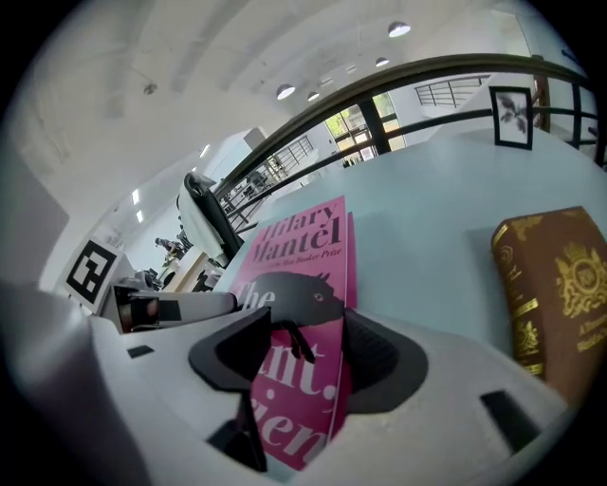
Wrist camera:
Operator: Can you tell how much farther the camera is from the point at column 210, row 179 than from the cover @ column 295, row 251?
Robot: 0.639m
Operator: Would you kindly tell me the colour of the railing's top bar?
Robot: The top bar of the railing is black.
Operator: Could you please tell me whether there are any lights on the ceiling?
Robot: Yes, there are.
Operator: How much farther than the point at column 191, row 197 is the point at column 258, row 115 from the camera?
Robot: 3.343m
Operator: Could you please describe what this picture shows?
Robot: A wide-angle view from a gripper shows its dark-tipped jaws over a pink Hilary Mantel book on a pale table, with a brown book with gold decoration to the right and a small framed picture near a railing in a bright indoor space.
Operator: Distance of the point at column 361, row 295 from the lens?
Robot: 0.170m
Operator: What's the z-distance of the point at column 335, row 333 from the camera?
Robot: 0.093m
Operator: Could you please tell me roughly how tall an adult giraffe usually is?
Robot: An adult giraffe is usually about 4.5 to 5.5 metres tall.
